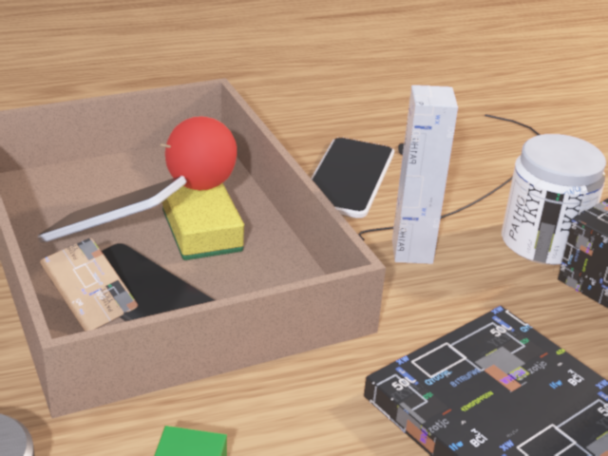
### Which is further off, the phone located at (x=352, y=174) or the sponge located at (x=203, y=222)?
The phone

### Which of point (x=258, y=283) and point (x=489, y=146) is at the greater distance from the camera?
Point (x=489, y=146)

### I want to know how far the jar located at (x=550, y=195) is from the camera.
About 95.0 centimetres

